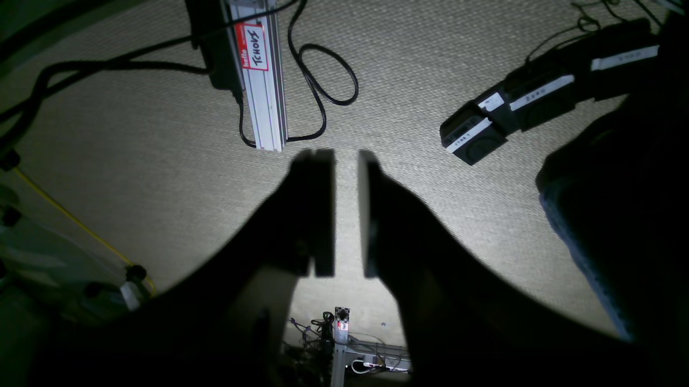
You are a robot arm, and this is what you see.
**How far from the point at [139, 201] is the black arm segment seen at [517, 113] in m? Roughly is fine.**
1.09 m

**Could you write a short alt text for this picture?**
A dim view past dark gripper fingers down to a greyish floor with cables, metal bars and black blocky parts lying around.

**depth of the point at [172, 191]
Report lengths in m. Roughly is fine.**
0.90 m

**Compare the depth of the point at [245, 170] and the black arm segment seen at [517, 113]; which is closer to the camera?**
the black arm segment seen at [517, 113]

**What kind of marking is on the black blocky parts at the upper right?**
They have white label strips with small dark lettering on them.

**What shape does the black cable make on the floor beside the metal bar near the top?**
It curls into a loose, rounded loop.

